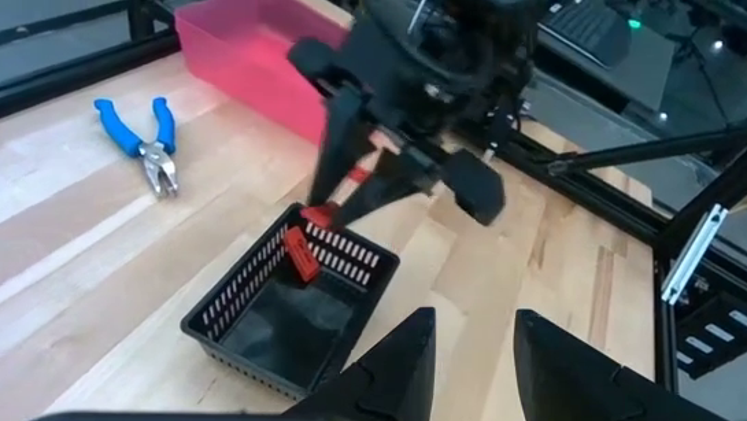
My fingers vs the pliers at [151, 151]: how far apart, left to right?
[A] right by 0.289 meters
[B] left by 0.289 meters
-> B
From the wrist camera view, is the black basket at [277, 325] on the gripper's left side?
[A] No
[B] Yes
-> B
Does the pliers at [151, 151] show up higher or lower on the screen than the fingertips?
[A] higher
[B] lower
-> A
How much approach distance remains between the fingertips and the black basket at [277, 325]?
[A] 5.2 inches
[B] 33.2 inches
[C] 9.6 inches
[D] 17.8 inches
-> C
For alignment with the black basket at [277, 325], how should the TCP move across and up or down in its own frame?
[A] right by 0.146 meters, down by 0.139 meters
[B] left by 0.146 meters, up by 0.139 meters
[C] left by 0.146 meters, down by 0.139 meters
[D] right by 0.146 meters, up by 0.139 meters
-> C
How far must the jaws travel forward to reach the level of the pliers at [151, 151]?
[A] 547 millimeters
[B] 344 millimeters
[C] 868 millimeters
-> B
